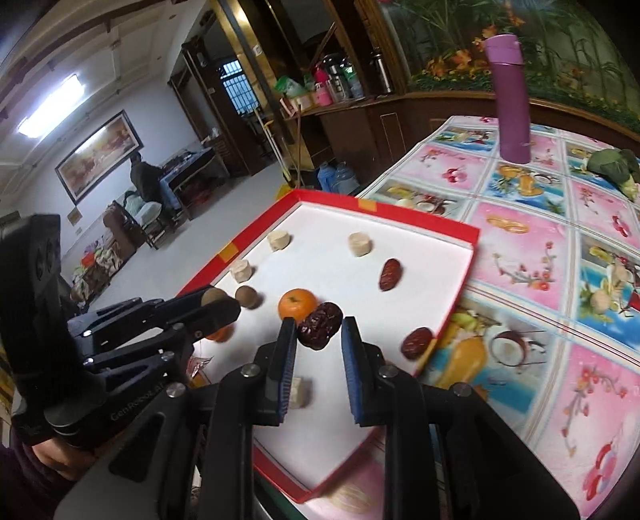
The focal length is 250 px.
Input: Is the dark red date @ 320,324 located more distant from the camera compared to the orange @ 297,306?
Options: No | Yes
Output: No
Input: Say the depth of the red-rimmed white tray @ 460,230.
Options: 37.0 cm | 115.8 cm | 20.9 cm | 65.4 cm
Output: 20.9 cm
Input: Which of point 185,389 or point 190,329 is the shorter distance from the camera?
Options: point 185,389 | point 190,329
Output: point 185,389
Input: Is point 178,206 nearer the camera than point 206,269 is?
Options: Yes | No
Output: No
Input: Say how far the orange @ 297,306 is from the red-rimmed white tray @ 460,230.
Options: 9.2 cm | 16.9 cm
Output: 16.9 cm
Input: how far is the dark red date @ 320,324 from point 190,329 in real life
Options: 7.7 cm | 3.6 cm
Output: 7.7 cm
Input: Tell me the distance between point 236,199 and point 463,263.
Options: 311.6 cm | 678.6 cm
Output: 311.6 cm
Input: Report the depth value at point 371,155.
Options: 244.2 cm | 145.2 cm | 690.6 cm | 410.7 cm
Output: 145.2 cm
